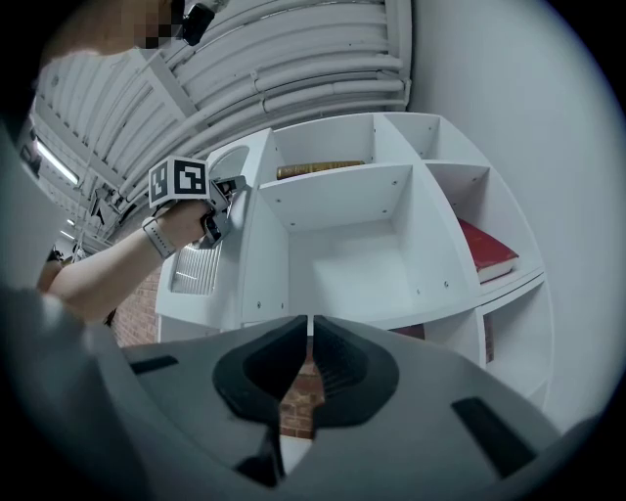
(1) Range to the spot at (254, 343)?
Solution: 6.4 centimeters
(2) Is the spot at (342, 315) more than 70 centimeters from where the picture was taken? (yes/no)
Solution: no
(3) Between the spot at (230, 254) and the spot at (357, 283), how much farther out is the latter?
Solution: 17.7 centimeters
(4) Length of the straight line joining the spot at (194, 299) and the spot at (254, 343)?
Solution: 28.5 centimeters
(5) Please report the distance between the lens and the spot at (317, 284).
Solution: 46.4 centimeters
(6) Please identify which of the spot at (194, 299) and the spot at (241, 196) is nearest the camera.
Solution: the spot at (194, 299)
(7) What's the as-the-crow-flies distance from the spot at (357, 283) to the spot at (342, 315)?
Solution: 10.8 centimeters
